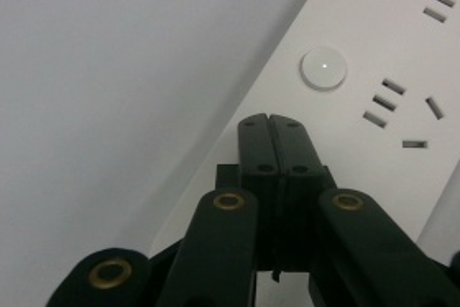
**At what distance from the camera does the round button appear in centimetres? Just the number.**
11.4

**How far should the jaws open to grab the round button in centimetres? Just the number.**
1.5

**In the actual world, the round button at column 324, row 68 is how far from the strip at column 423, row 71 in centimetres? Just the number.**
3.2

